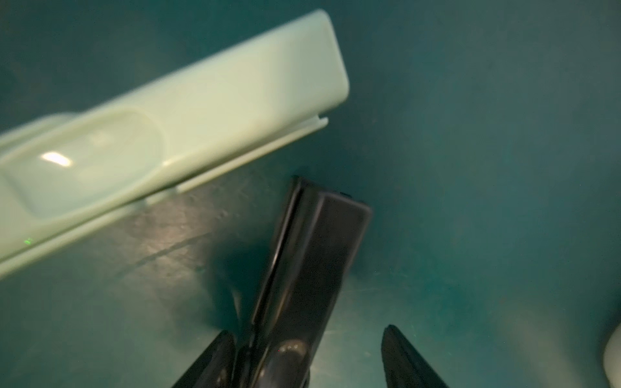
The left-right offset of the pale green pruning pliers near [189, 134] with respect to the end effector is 1.1 in to the left.
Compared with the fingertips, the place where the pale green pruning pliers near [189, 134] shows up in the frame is higher.
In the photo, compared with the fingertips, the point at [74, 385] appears lower.
